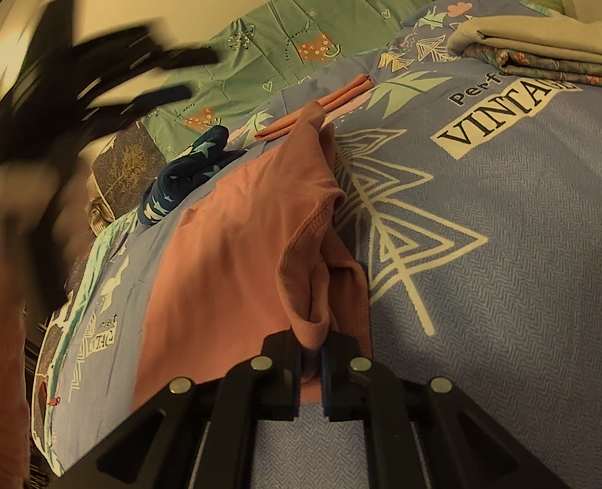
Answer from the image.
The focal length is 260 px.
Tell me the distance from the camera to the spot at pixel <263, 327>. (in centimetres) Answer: 13.0 centimeters or so.
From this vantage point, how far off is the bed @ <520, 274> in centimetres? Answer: Approximately 8.7 centimeters.
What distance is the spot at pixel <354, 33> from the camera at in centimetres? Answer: Close to 77.6 centimeters.
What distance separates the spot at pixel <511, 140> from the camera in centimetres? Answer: Around 11.9 centimeters.
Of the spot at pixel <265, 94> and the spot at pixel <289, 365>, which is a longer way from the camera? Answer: I think the spot at pixel <265, 94>.
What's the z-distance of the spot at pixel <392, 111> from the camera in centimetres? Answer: Approximately 21.3 centimeters.
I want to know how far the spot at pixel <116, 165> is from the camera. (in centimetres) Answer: Roughly 115.7 centimeters.
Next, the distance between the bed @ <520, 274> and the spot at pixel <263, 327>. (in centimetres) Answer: Just about 13.0 centimeters.
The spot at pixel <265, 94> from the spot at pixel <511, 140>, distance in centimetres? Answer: My estimate is 103.2 centimeters.
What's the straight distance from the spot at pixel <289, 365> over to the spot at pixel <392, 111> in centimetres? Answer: It's about 23.1 centimeters.
